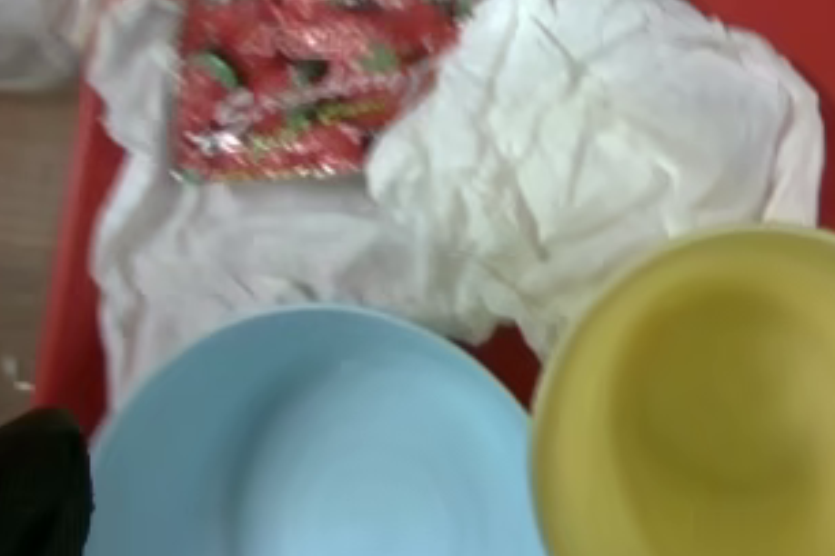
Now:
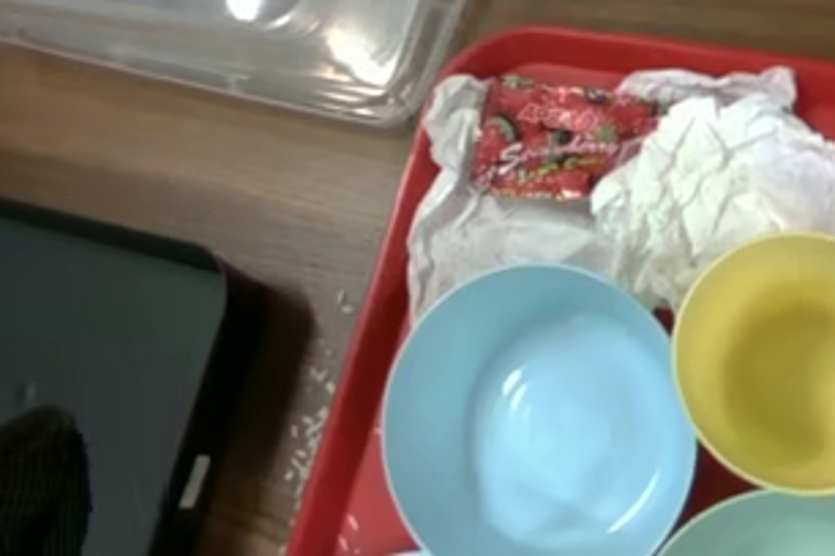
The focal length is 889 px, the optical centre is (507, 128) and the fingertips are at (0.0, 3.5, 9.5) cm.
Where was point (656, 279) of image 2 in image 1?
[489, 288]
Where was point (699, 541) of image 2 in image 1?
out of view
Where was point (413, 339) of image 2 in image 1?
[119, 431]
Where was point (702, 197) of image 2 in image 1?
[544, 145]
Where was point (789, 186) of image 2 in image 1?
[680, 110]
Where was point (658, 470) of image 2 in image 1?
out of view
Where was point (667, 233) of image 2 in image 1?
[496, 212]
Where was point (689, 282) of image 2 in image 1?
[544, 291]
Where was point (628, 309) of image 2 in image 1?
[448, 355]
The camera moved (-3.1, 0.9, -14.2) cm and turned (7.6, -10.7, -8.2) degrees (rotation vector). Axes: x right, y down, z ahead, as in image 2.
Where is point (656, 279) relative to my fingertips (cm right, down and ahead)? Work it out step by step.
Match in image 1: (489, 288)
Lens distortion: small
Without the rotation = (489, 288) rotated by (-7.6, 10.7, 8.2) degrees = (626, 424)
Disparity in y = 424 − 279 = 145 px
Pixels from centre = 424 − 128 = 296 px
Depth = (focal length × move down − pixels from centre × move ahead) ÷ disparity = (889 × 0.9 − 296 × (-14.2)) ÷ 145 = (800.1 − (-4203.2)) ÷ 145 = 5003.3 ÷ 145 = 34.5 cm
Right of the camera = (x − centre x) × depth ÷ focal length = (656 − 507) × 34.5 ÷ 889 = 5.8 cm
Down from the camera = (y − centre y) × depth ÷ focal length = (279 − 128) × 34.5 ÷ 889 = 5.9 cm
Offset = (right, down, depth) − fingertips = (5.8, 5.9, 34.5) − (0.0, 3.5, 9.5) = (5.8, 2.4, 25.0) cm
Between the fingers? no
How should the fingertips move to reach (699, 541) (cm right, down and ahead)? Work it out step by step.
Match in image 1: out of view, so can't triangulate
Depth by eye ≈ 30.1 cm
Right of the camera ≈ 6.6 cm
Down from the camera ≈ 14.1 cm
Offset = (right, down, depth) − fingertips = (6.6, 14.1, 30.1) − (0.0, 3.5, 9.5) = (6.6, 10.6, 20.6) cm
Between the fingers? no
